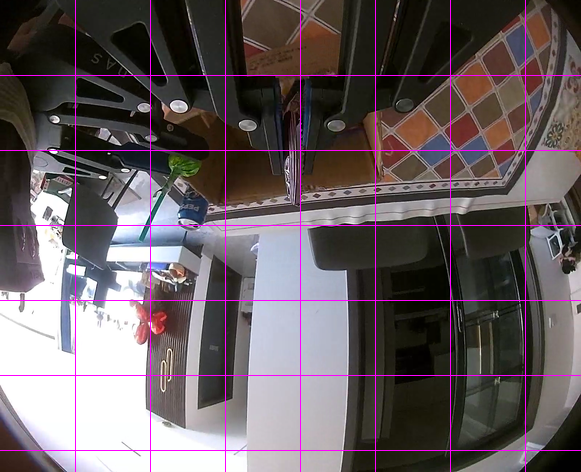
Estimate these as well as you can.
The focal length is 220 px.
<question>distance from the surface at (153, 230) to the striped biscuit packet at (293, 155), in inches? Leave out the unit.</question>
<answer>108.6</answer>
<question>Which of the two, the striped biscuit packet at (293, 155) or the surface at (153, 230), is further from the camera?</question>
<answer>surface at (153, 230)</answer>
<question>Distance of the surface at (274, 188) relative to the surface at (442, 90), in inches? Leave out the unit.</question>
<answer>12.5</answer>
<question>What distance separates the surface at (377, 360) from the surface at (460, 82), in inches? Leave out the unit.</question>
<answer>57.1</answer>
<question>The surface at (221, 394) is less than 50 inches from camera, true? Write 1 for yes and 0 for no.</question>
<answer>0</answer>
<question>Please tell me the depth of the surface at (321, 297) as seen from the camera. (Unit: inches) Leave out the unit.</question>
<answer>50.1</answer>
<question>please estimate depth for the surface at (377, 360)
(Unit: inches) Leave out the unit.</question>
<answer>45.4</answer>
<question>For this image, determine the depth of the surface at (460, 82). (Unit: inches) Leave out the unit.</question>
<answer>9.0</answer>
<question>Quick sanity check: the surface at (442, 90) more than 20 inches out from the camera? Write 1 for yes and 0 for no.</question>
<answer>0</answer>
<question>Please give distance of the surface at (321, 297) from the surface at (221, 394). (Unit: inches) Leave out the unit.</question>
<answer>104.3</answer>
